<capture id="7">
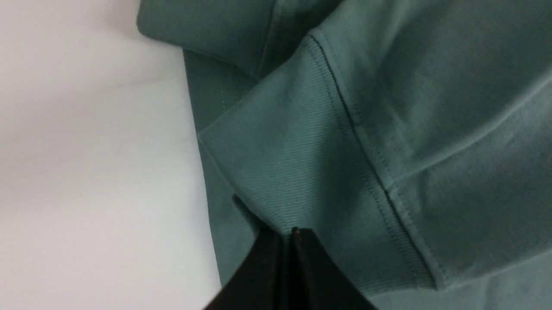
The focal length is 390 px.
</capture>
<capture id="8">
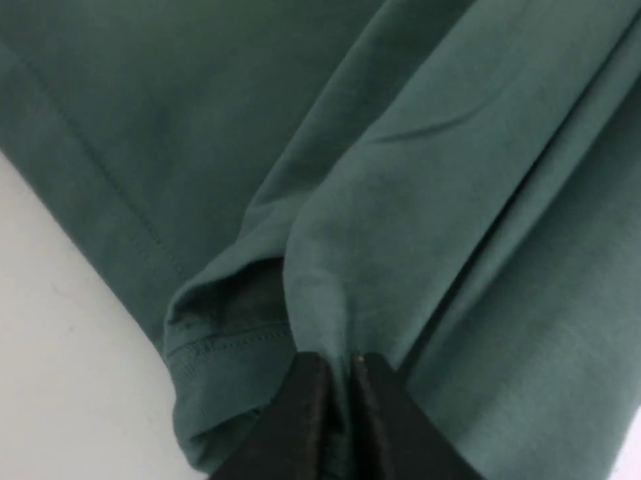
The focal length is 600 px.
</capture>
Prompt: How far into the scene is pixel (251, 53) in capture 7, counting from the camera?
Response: Its depth is about 7 in.

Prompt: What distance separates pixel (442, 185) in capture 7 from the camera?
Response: Its depth is about 7 in.

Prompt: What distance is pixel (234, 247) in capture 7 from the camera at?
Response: About 8 in from the camera.

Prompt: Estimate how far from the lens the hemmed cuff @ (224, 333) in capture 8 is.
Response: Somewhere near 7 in.

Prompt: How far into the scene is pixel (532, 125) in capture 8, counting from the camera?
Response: Somewhere near 7 in.

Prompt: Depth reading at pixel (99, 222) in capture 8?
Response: 8 in.

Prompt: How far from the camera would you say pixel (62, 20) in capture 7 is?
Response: 7 in or so.

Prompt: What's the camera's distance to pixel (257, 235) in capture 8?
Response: About 7 in.

